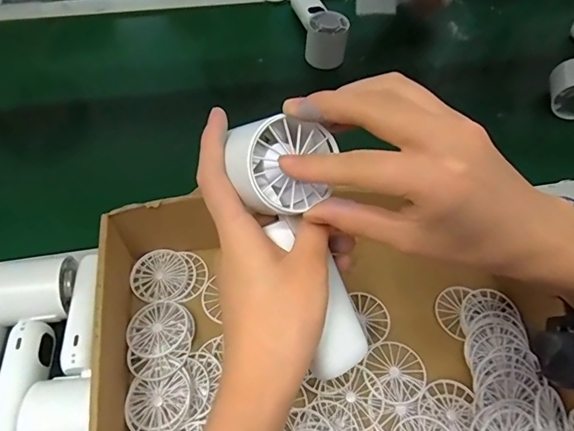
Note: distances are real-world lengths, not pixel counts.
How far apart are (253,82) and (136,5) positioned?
0.242 metres

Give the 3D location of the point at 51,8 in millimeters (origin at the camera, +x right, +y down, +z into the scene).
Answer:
(-353, -311, 649)

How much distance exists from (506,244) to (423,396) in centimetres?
18.9

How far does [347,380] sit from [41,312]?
10.01 inches

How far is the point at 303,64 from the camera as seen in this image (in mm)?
607

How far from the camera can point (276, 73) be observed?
598 mm

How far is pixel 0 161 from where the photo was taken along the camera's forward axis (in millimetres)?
857

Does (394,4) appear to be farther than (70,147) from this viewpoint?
No

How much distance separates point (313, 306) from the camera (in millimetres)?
222

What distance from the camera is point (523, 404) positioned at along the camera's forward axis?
1.068 ft

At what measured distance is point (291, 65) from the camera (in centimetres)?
60.8

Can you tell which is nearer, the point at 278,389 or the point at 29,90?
the point at 278,389

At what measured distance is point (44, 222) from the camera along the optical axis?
0.907m

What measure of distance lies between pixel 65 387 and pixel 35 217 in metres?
0.684

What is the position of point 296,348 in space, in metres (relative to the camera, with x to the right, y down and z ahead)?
(0.005, 0.064, 0.209)

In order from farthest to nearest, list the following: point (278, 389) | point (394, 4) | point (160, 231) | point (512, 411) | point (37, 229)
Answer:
point (37, 229) > point (394, 4) > point (160, 231) > point (512, 411) > point (278, 389)

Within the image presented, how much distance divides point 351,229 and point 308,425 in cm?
18.5

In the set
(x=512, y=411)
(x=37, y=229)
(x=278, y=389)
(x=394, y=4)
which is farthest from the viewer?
(x=37, y=229)

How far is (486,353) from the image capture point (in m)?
0.357

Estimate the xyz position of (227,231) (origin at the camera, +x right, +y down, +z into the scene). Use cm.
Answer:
(-3.2, 0.9, 23.4)

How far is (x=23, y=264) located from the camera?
363 millimetres

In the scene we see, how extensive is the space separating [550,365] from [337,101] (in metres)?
0.188

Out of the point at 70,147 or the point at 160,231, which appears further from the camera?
the point at 70,147
